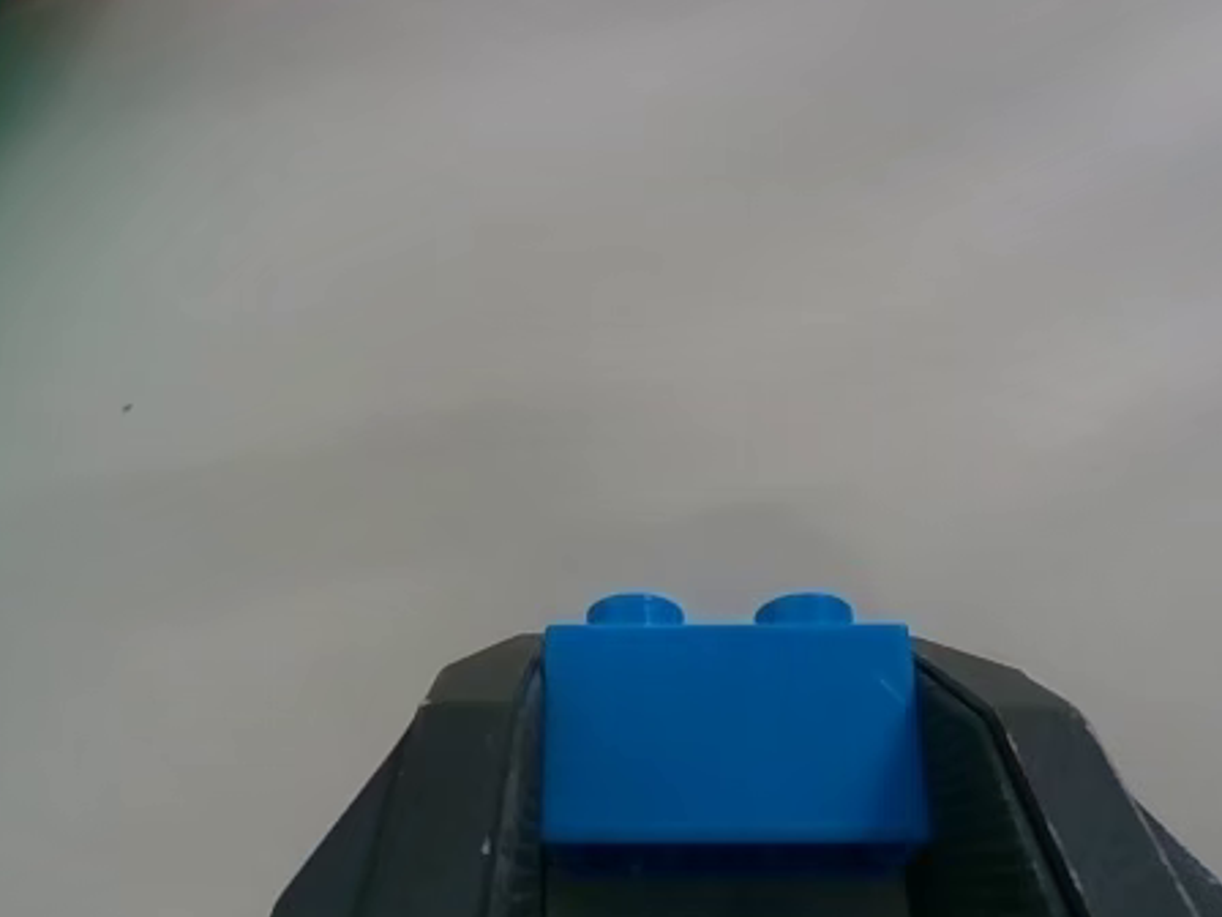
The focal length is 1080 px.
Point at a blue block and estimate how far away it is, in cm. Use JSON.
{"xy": [707, 738], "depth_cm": 8.9}
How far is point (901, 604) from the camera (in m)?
0.107
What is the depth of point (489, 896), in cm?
6.5
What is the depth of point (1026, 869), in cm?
6.7
